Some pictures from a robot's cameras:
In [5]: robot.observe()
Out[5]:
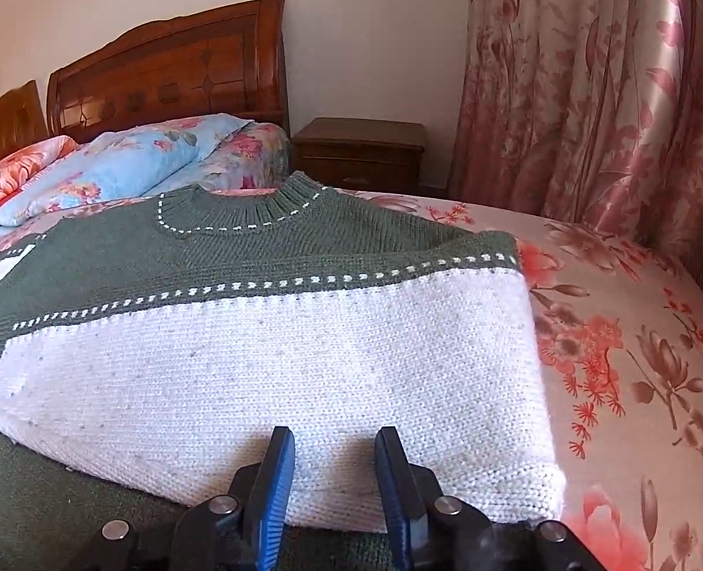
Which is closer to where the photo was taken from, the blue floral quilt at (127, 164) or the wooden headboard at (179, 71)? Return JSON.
{"value": "blue floral quilt"}
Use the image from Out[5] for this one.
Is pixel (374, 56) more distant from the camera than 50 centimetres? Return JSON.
{"value": true}
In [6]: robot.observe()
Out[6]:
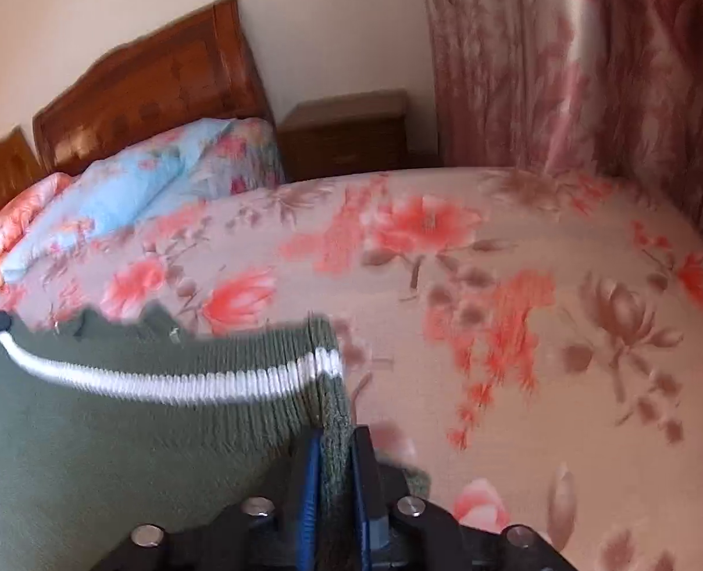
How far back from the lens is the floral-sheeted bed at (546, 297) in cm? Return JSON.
{"value_cm": 17.1}
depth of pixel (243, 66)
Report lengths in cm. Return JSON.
{"value_cm": 124.9}
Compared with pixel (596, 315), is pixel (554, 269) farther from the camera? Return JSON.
{"value": true}
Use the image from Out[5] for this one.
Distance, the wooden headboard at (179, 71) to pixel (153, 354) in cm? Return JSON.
{"value_cm": 167.2}
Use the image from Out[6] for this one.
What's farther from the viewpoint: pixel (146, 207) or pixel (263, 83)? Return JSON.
{"value": "pixel (263, 83)"}
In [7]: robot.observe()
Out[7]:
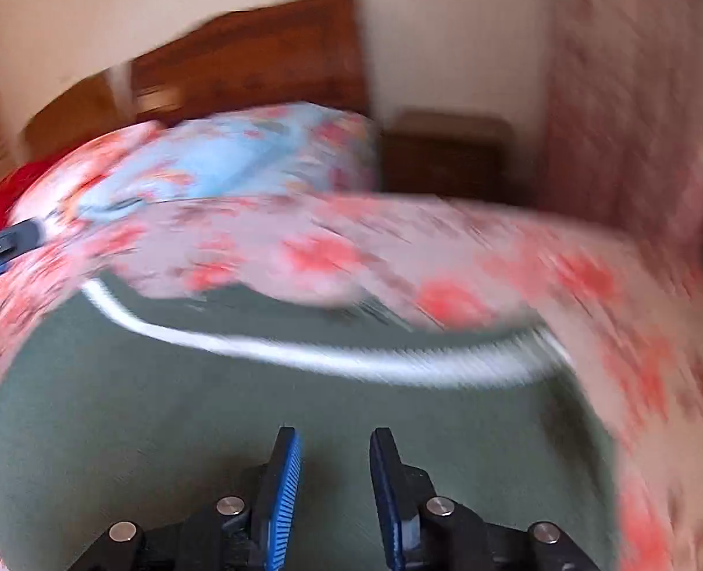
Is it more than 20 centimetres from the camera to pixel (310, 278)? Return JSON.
{"value": true}
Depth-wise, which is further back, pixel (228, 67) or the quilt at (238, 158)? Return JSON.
{"value": "pixel (228, 67)"}
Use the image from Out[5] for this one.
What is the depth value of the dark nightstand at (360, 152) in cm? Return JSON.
{"value_cm": 121.4}
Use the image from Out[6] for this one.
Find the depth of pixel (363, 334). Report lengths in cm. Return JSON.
{"value_cm": 17.4}
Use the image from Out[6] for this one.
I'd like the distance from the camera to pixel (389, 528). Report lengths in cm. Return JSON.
{"value_cm": 6.4}
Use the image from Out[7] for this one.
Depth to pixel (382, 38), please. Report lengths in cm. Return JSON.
{"value_cm": 128.7}
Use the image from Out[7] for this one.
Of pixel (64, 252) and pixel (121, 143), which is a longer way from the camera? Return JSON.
{"value": "pixel (121, 143)"}
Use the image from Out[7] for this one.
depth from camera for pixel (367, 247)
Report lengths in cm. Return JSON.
{"value_cm": 29.4}
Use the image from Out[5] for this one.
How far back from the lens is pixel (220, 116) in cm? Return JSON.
{"value_cm": 123.9}
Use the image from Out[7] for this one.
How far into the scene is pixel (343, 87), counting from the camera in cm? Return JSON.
{"value_cm": 139.5}
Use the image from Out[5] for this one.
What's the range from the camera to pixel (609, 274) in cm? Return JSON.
{"value_cm": 23.6}
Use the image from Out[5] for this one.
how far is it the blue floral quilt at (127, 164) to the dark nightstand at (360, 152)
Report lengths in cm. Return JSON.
{"value_cm": 76.4}
